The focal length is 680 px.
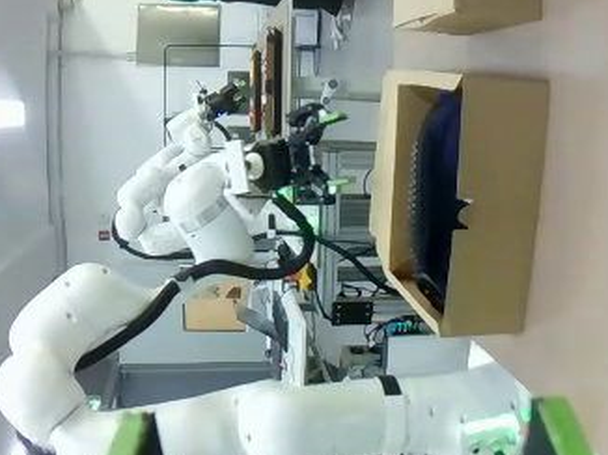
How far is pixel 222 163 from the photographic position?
1034mm

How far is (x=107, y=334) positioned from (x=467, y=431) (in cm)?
53.9

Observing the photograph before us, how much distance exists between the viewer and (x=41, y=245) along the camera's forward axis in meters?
5.256

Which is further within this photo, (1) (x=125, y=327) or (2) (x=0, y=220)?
(2) (x=0, y=220)

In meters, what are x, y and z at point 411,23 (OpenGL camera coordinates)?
(0.112, 0.214, -0.672)

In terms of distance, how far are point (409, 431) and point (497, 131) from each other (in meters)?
0.466

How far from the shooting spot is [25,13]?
473.2 centimetres

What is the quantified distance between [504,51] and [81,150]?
561.0 cm

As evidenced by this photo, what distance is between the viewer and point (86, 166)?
579.8cm

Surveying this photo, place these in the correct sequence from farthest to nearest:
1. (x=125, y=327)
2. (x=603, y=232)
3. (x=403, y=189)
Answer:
(x=125, y=327) > (x=403, y=189) > (x=603, y=232)

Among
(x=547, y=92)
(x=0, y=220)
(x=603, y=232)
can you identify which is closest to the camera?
(x=603, y=232)

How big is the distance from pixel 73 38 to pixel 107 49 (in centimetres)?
33.5

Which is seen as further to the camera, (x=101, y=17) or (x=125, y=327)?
(x=101, y=17)

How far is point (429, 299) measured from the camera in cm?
68.7

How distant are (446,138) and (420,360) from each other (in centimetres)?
222.5

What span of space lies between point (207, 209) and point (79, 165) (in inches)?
202.09

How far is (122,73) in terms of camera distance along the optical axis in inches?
226.94

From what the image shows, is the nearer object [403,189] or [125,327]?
[403,189]

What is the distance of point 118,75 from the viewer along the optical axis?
5760 mm

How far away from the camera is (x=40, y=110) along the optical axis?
5.191m

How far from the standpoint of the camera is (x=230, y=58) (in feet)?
19.301

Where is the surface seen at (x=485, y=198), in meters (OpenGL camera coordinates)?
(0.162, 0.026, -0.582)

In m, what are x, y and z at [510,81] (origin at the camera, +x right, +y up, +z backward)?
(0.181, 0.129, -0.561)
